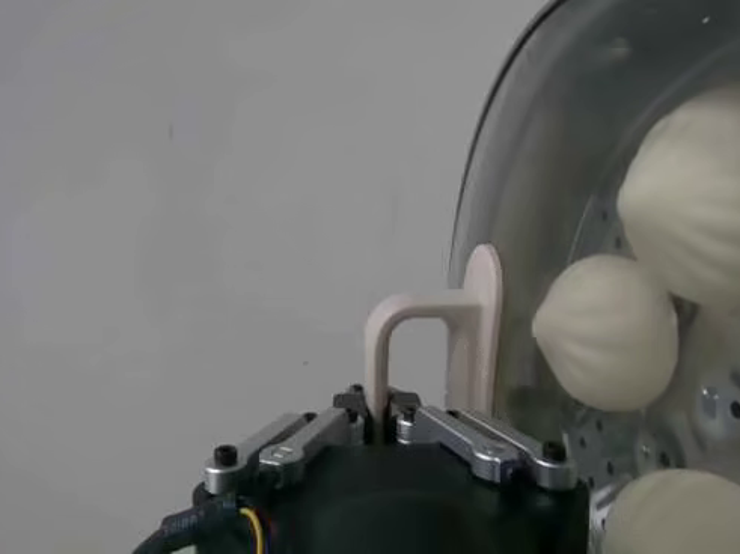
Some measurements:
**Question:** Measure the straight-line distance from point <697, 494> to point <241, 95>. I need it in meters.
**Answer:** 0.454 meters

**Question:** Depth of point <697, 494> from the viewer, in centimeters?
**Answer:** 18.5 centimeters

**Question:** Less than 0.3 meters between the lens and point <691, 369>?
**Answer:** yes

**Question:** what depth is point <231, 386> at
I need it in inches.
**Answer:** 19.8 inches

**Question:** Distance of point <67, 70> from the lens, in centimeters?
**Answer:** 45.5 centimeters

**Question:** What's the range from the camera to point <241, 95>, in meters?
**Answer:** 0.472 meters

